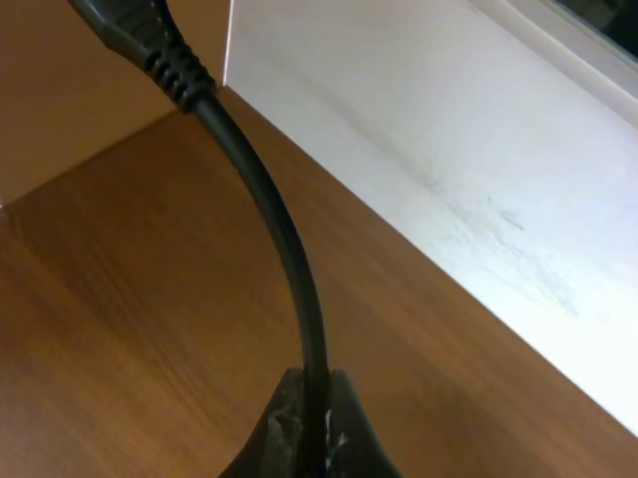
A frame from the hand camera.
> closest to cam between the spot at pixel <556, 77> and the spot at pixel <411, 306>?
A. the spot at pixel <556, 77>
B. the spot at pixel <411, 306>
A
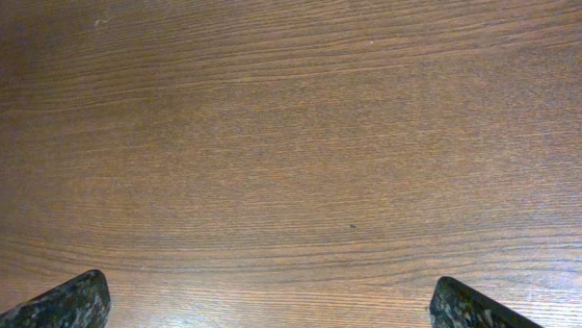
> closest to cam between the spot at pixel <88, 310> and the spot at pixel <223, 168>?
A. the spot at pixel <223, 168>
B. the spot at pixel <88, 310>
B
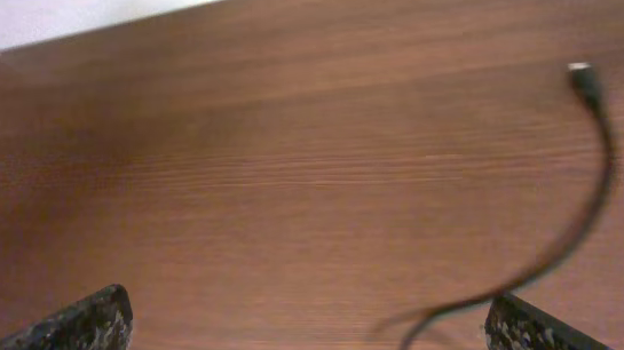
> closest to cam between the spot at pixel <402, 345> and the spot at pixel <203, 197>?
A. the spot at pixel <402, 345>
B. the spot at pixel <203, 197>
A
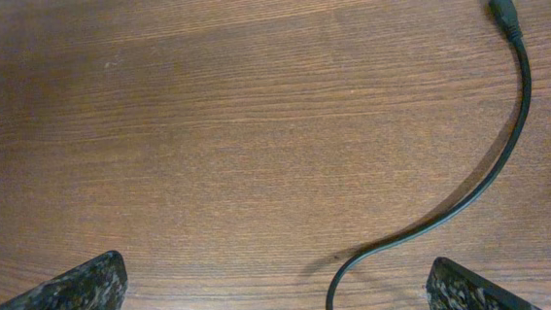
> closest to cam between the spot at pixel <430, 135> and the spot at pixel <172, 130>?
A. the spot at pixel <172, 130>
B. the spot at pixel <430, 135>
B
